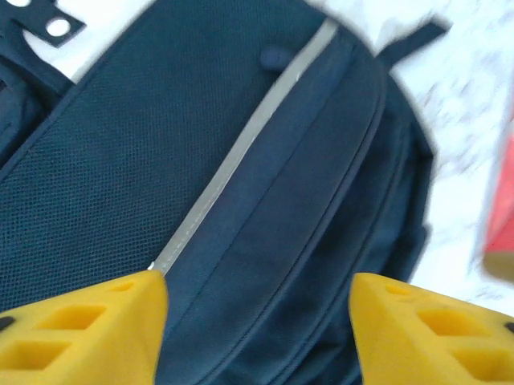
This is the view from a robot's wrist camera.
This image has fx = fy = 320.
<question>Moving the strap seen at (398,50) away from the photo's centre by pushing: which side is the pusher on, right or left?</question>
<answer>Left.</answer>
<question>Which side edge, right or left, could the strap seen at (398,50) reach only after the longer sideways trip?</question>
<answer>Left.</answer>
